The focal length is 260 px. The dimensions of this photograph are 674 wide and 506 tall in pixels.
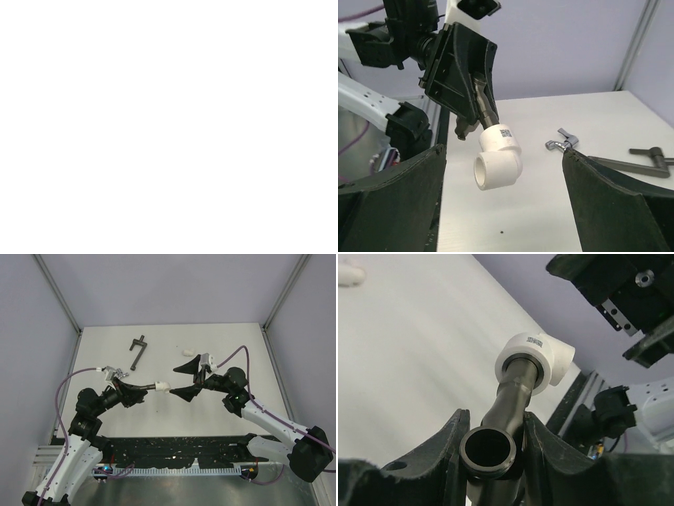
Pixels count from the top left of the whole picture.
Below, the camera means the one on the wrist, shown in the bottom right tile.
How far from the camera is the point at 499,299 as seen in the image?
0.764 metres

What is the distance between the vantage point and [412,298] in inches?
21.52

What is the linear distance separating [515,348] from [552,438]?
8.5 cm

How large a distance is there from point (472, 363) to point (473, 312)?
6.78 inches

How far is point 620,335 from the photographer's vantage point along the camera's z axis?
30.32 inches

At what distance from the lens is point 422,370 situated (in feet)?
1.507

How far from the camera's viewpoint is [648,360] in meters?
0.238

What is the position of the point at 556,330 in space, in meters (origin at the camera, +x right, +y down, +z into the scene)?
(0.164, -0.160, 0.854)

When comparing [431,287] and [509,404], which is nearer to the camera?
[509,404]

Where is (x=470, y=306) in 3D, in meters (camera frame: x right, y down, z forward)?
(-0.090, -0.185, 0.655)

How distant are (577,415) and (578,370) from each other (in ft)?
0.664

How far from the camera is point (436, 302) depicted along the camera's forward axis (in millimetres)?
584

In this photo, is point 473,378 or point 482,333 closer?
point 473,378

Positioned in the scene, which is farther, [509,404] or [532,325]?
[532,325]

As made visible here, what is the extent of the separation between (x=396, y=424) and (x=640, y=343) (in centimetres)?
33.1

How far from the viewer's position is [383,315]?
47.6cm

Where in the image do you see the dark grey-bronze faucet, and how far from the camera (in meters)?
[511,405], 0.130 meters

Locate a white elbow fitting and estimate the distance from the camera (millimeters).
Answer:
[536, 358], 172 millimeters

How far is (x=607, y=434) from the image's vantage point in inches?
21.52
